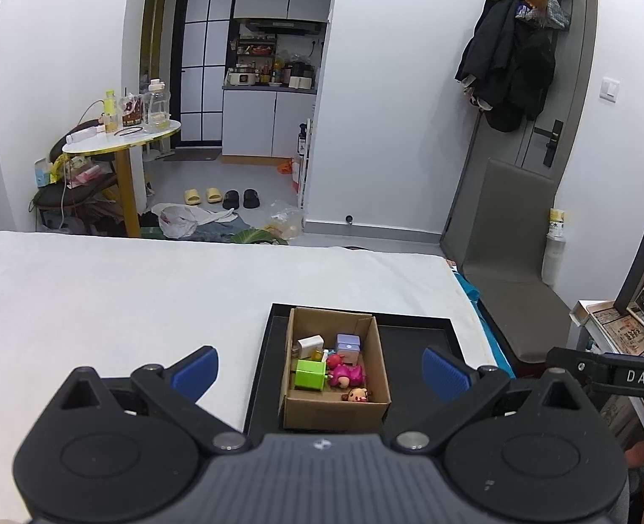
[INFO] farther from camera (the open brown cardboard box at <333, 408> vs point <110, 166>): point <110, 166>
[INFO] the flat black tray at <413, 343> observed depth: 60cm
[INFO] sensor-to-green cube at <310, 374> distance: 44cm
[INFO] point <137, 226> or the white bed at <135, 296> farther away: point <137, 226>
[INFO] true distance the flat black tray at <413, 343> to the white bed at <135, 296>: 60cm
